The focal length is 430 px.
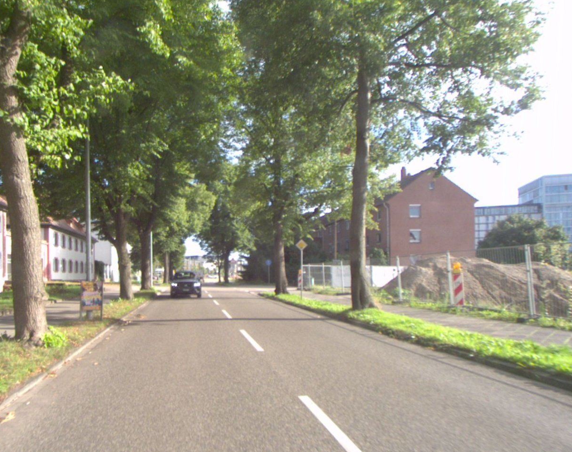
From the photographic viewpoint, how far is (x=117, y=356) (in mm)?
7786

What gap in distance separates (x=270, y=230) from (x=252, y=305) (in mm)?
6268

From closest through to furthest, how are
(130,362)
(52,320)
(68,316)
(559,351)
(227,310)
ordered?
(130,362) < (559,351) < (52,320) < (68,316) < (227,310)

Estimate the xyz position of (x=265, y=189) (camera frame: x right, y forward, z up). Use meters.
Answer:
(-1.36, 23.88, 1.92)

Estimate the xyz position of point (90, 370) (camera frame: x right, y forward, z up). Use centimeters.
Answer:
(-330, 656, -243)

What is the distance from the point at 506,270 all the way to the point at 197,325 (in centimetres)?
2398

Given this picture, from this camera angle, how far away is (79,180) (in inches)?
642

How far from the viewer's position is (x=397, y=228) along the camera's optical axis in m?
51.6

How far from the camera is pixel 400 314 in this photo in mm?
15417

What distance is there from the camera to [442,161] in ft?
48.7

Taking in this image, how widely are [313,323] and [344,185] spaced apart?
14402mm

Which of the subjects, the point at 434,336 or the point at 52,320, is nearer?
the point at 434,336

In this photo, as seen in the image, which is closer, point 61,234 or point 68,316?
point 68,316

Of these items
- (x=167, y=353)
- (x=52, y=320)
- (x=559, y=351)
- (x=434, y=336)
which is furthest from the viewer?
(x=52, y=320)

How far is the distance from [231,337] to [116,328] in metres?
3.79

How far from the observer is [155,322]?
1334cm

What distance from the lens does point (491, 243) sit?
76.1 m

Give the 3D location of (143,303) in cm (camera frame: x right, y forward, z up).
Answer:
(-683, 1935, -364)

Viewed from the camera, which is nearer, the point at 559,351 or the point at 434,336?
the point at 559,351

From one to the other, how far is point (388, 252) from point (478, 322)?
1522 inches

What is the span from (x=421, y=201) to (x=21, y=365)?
5006 centimetres

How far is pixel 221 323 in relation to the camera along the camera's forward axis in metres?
12.8

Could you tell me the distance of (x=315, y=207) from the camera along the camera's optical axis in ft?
89.2
